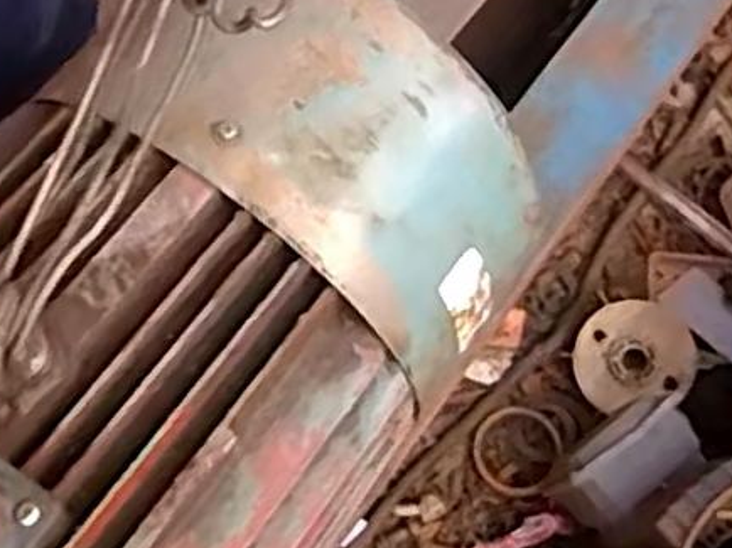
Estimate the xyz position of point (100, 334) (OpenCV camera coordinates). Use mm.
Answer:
(-106, 24, 426)

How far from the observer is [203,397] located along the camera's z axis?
0.431m

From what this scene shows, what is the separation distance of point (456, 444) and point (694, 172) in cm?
39.9

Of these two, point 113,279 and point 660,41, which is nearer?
point 113,279

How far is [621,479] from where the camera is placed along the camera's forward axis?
886mm

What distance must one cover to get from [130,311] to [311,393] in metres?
0.085

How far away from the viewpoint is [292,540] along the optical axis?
461 mm

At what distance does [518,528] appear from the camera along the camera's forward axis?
99.1 cm

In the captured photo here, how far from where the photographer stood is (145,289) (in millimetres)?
434

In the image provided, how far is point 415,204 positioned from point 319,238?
49 millimetres

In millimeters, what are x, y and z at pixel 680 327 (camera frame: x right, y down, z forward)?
(304, 52, 1041)

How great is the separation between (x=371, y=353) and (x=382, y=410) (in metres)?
0.028

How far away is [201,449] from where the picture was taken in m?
0.420

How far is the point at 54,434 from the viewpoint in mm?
408

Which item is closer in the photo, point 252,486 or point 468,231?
point 252,486

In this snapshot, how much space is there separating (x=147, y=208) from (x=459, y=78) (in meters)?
0.154

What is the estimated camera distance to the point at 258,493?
0.443 m

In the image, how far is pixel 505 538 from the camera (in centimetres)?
98.7

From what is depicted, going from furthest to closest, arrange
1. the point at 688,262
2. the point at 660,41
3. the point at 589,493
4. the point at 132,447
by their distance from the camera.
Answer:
1. the point at 688,262
2. the point at 589,493
3. the point at 660,41
4. the point at 132,447

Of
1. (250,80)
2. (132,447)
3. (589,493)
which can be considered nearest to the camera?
(132,447)

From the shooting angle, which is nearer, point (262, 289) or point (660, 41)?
point (262, 289)

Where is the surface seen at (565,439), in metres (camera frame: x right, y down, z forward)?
(0.192, 0.159, 1.033)

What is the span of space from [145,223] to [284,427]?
10.3cm
